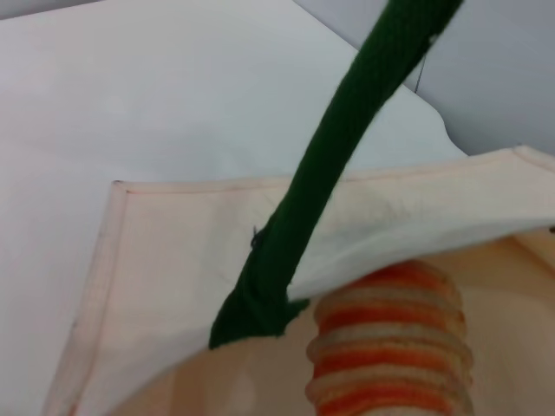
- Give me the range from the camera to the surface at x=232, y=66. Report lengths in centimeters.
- 55.0 centimeters.
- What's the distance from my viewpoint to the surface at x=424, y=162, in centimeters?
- 46.8 centimeters.
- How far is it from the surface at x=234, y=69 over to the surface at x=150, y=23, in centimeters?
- 12.4 centimeters.
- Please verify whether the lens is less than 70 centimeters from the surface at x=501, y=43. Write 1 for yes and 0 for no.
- 1
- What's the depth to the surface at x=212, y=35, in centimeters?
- 58.9 centimeters.
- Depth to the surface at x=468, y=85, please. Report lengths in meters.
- 0.511 meters.
